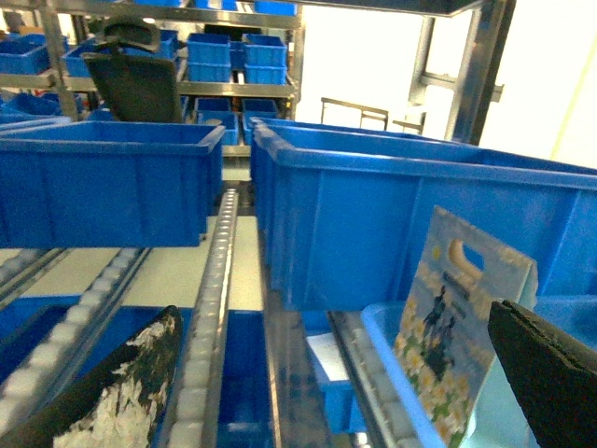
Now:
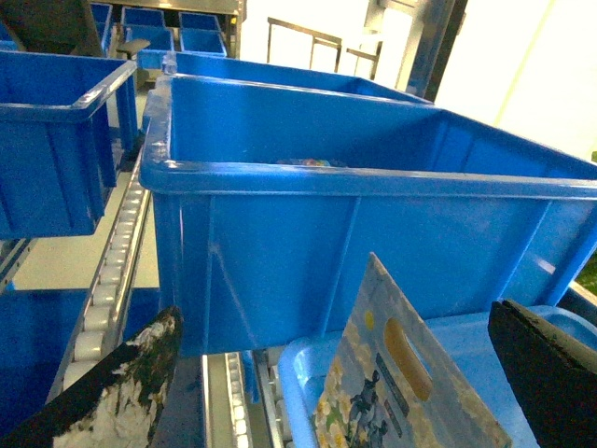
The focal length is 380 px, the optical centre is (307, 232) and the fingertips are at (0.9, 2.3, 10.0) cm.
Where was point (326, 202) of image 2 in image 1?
[398, 180]
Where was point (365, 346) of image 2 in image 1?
[433, 274]
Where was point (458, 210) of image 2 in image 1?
[501, 195]
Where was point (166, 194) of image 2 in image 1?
[292, 167]
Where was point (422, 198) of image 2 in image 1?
[470, 181]
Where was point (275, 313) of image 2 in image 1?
[358, 278]
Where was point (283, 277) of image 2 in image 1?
[366, 243]
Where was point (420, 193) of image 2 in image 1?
[468, 176]
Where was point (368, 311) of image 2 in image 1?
[435, 246]
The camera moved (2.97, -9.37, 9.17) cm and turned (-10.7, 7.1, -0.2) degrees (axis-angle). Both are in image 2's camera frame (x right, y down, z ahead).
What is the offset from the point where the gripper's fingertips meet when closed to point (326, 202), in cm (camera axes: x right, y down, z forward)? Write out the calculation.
In image 1: (398, 180)
Lens distortion: small
Corrected for the turn = (398, 180) rotated by (10.7, -7.1, 0.2) degrees = (352, 107)
Disparity in y = 107 − 202 = -95 px
Pixels from centre = 107 − 232 = -125 px
Depth = (focal length × move down − pixels from centre × move ahead) / disparity = (380 × (-9.37) − (-125) × 9.17) / (-95) = (-3560.6 − (-1146.25)) / (-95) = -2414.35 / (-95) = 25.4 cm
Right of the camera = (x − centre x) × depth / focal length = (326 − 307) × 25.4 / 380 = 1.3 cm
Down from the camera = (y − centre y) × depth / focal length = (202 − 232) × 25.4 / 380 = -2.0 cm
Offset = (right, down, depth) − fingertips = (1.3, -2.0, 25.4) − (0.9, 2.3, 10.0) = (0.4, -4.3, 15.4) cm
Between the fingers? no
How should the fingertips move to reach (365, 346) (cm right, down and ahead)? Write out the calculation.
In image 1: (433, 274)
Lens distortion: small
Corrected for the turn = (433, 274) rotated by (10.7, -7.1, 0.2) degrees = (382, 203)
Disparity in y = 203 − 346 = -143 px
Pixels from centre = 203 − 232 = -29 px
Depth = (focal length × move down − pixels from centre × move ahead) / disparity = (380 × (-9.37) − (-29) × 9.17) / (-143) = (-3560.6 − (-265.93)) / (-143) = -3294.67 / (-143) = 23.0 cm
Right of the camera = (x − centre x) × depth / focal length = (365 − 307) × 23.0 / 380 = 3.5 cm
Down from the camera = (y − centre y) × depth / focal length = (346 − 232) × 23.0 / 380 = 6.9 cm
Offset = (right, down, depth) − fingertips = (3.5, 6.9, 23.0) − (0.9, 2.3, 10.0) = (2.6, 4.6, 13.0) cm
Between the fingers? no
